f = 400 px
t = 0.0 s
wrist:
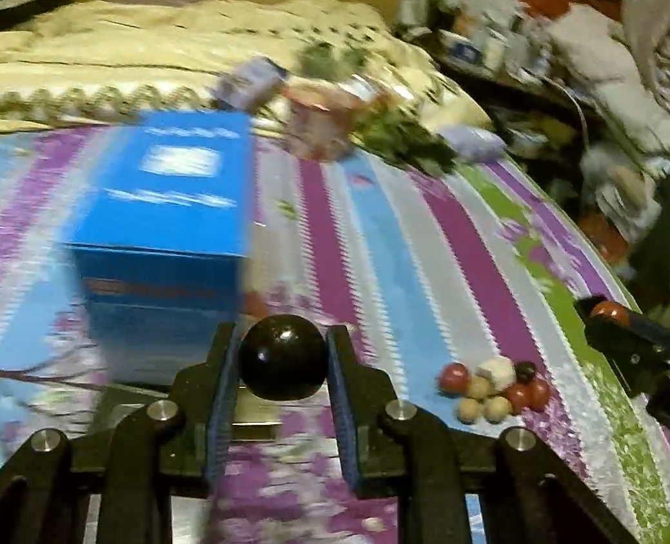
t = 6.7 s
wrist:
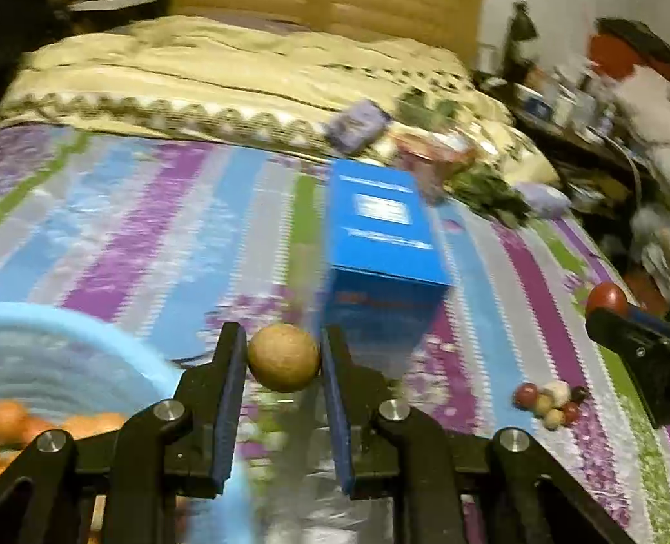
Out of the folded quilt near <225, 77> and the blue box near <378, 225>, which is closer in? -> blue box
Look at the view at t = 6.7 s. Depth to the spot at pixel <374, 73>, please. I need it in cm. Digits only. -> 117.8
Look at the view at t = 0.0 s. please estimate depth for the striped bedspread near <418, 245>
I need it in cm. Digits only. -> 51.0
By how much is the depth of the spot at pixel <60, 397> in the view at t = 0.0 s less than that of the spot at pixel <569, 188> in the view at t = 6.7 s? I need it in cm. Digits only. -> 102.6
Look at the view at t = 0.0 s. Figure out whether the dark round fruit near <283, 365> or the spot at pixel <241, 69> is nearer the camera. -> dark round fruit near <283, 365>
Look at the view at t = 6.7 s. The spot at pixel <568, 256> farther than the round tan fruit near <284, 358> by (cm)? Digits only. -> 57.8
